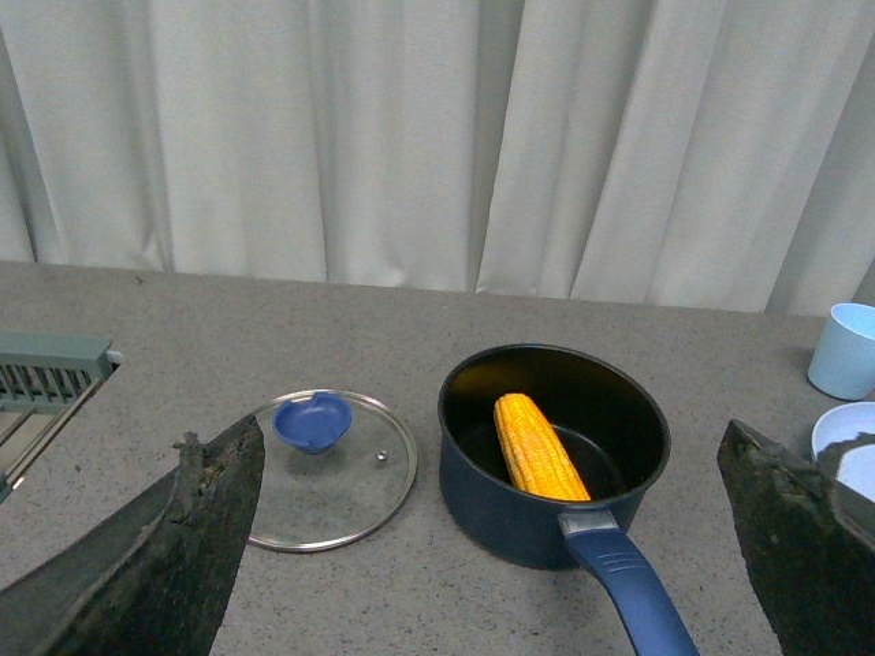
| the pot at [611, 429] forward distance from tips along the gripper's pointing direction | 281 mm |
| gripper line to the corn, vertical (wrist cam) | Down 209 mm |
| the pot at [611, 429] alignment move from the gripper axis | Right 138 mm, down 231 mm |
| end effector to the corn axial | 209 mm |
